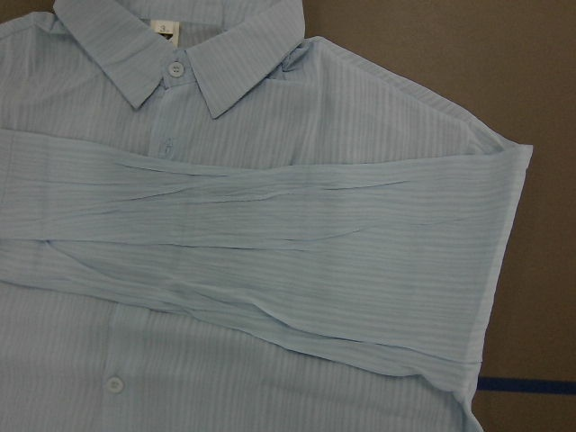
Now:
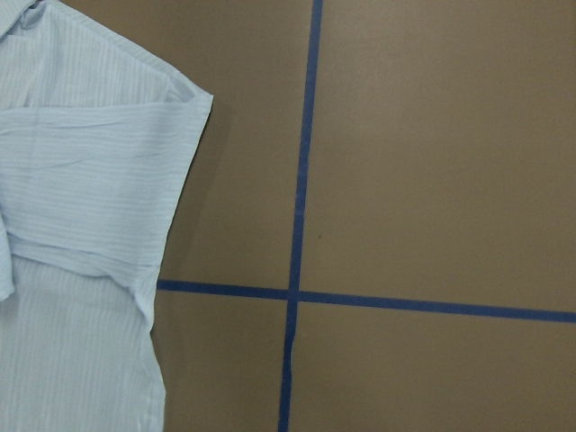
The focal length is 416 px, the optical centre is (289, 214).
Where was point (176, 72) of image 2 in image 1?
[475, 119]
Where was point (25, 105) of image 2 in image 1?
[291, 163]
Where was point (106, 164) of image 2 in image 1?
[398, 232]
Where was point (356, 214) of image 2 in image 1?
out of view
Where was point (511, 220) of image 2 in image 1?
out of view
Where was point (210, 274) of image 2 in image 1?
[539, 371]
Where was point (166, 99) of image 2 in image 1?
[467, 151]
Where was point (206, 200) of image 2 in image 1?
[525, 275]
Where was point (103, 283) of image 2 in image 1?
[407, 385]
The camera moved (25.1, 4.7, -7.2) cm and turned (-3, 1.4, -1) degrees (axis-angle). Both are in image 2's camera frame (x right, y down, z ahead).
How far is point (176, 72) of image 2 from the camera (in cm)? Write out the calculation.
Match in image 1: (475, 119)
Lens distortion: small
With the camera's turn undone = (475, 119) rotated by (3, -1.4, 1) degrees = (467, 100)
Parallax in x = 467 − 176 = 291 px
Pixels from centre = 467 − 289 = 178 px
Depth = (focal length × move right − pixels from centre × move ahead) ÷ parallax = (416 × 25.1 − 178 × (-7.2)) ÷ 291 = (10441.6 − (-1281.6)) ÷ 291 = 11723.2 ÷ 291 = 40.3 cm
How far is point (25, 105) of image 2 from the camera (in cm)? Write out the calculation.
Match in image 1: (291, 163)
Lens distortion: small
With the camera's turn undone = (291, 163) rotated by (3, -1.4, 1) degrees = (282, 141)
Parallax in x = 282 − 25 = 257 px
Pixels from centre = 282 − 289 = -7 px
Depth = (focal length × move right − pixels from centre × move ahead) ÷ parallax = (416 × 25.1 − (-7) × (-7.2)) ÷ 257 = (10441.6 − 50.4) ÷ 257 = 10391.2 ÷ 257 = 40.4 cm
